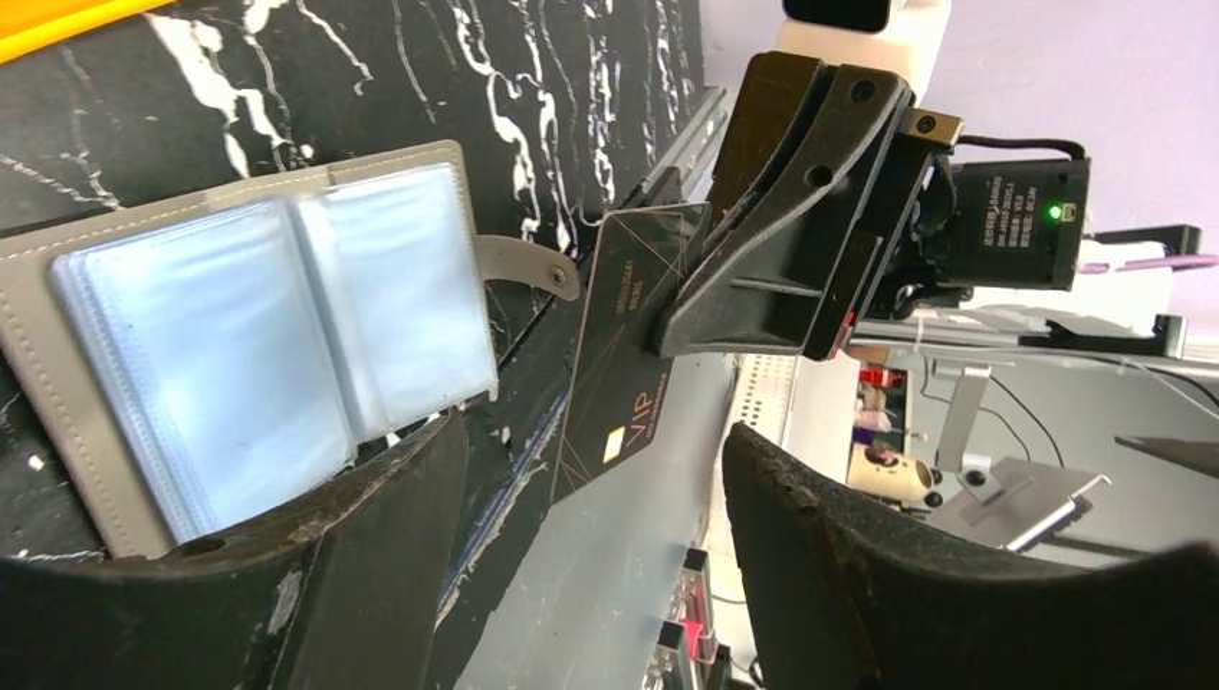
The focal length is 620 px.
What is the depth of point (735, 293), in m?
0.202
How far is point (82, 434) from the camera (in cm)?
15.3
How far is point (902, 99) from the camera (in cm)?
20.7
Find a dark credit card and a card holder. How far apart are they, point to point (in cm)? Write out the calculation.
Dark credit card: pixel (649, 243), depth ≈ 16.6 cm
Card holder: pixel (189, 295), depth ≈ 16.6 cm
Difference in the image plane ≈ 12.5 cm
Depth difference = 16.6 - 16.6 = 0.0 cm
Straight-line distance = √(difference in the image plane² + depth difference²) = √(12.5² + 0.0²) = 12.5 cm
